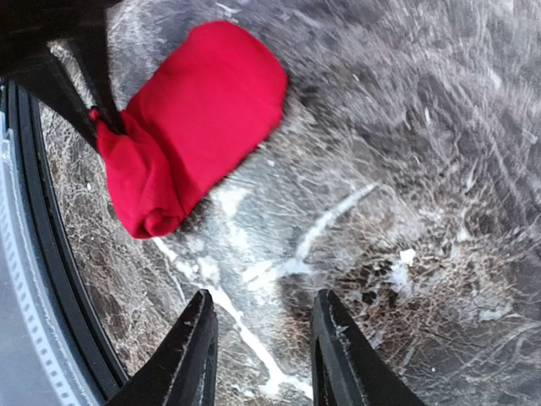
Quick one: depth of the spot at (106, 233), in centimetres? About 16.0 centimetres.
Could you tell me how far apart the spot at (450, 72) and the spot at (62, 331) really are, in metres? About 0.295 metres.
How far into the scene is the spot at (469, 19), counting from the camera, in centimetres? About 9.4 centimetres.
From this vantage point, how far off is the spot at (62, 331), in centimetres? About 17.6 centimetres.
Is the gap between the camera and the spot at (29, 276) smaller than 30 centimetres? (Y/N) Y.
